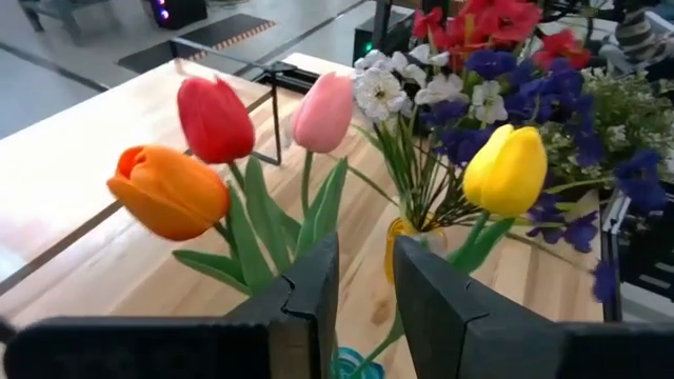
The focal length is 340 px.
If someone who confuses left with right were asked to point at the object on the left here, which would they point at, the yellow tulip seen at (x=507, y=168) or the blue vase seen at (x=350, y=359)?
the yellow tulip
If the red tulip seen at (x=216, y=122) were nudged slightly rightward in the image, would it get farther sideways from the blue vase seen at (x=350, y=359)?
no
To make space for a caption beside the yellow tulip seen at (x=507, y=168), away from the red tulip seen at (x=216, y=122), should the image be padded on the left or right edge?
right
To touch the red tulip seen at (x=216, y=122), would the camera have to travel farther than the blue vase seen at (x=350, y=359) is from it?
no
